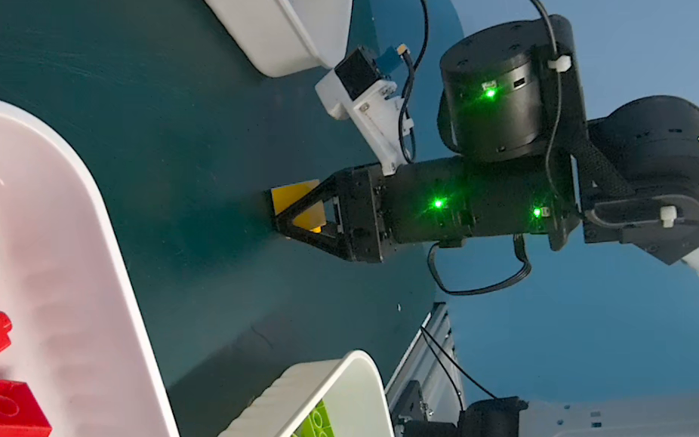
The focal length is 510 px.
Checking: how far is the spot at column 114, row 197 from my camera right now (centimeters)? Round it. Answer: around 28 cm
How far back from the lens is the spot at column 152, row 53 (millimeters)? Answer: around 322 mm
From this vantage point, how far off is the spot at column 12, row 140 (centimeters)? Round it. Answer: around 17 cm
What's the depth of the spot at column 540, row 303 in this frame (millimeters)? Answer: around 839 mm
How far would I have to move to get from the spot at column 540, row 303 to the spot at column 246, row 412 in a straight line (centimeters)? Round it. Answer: around 60 cm
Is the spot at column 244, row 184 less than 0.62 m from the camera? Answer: yes
